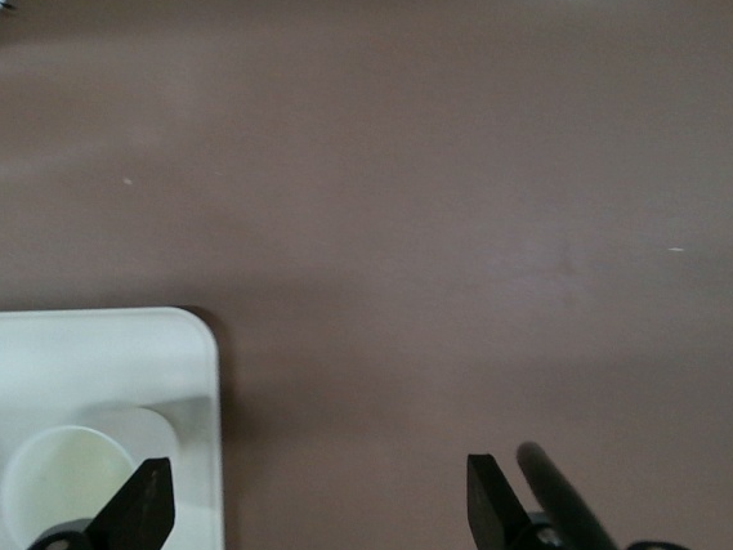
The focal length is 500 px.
Q1. Point to the tray, then give the depth in inches.
A1. x=200, y=396, 13 in

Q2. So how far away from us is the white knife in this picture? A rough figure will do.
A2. I don't see any white knife in this image.

Q3. how far is the spot at x=559, y=103 from the spot at x=305, y=392 in real life
A rough figure will do.
A3. 10 in.

